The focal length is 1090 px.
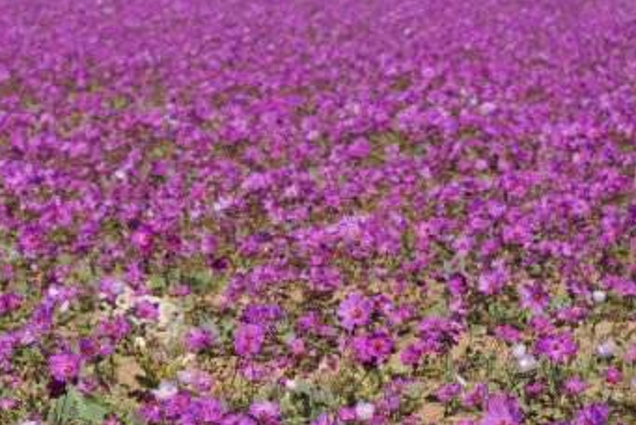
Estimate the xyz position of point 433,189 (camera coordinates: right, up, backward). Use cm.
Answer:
(100, 20, -953)

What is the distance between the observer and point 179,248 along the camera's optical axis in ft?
25.8

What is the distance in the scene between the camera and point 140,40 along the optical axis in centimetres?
2083

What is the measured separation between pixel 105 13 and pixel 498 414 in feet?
74.6

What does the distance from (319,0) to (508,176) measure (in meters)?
20.9

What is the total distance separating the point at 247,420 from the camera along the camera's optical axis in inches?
183

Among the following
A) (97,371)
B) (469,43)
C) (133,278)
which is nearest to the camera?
(97,371)

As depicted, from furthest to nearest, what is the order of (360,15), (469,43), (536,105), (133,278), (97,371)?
(360,15) > (469,43) > (536,105) > (133,278) > (97,371)

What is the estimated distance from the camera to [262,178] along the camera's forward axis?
916 centimetres

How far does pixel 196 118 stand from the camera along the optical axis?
506 inches

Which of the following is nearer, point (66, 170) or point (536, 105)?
point (66, 170)

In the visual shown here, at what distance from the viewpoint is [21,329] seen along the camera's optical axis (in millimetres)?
6283

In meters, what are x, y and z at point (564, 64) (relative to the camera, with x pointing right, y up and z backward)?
(3.86, 2.32, -17.32)

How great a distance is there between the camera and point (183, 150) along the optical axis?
11538 millimetres

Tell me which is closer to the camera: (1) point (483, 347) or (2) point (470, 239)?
(1) point (483, 347)

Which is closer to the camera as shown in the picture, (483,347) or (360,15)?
(483,347)

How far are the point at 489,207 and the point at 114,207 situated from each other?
114 inches

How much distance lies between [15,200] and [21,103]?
577 centimetres

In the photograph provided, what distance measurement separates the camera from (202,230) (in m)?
8.75

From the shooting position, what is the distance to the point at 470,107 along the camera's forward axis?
43.9ft

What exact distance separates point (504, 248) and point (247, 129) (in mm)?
4693

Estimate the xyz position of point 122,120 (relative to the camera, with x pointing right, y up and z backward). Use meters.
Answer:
(-2.27, 1.07, -12.54)

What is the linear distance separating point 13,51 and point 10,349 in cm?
1459
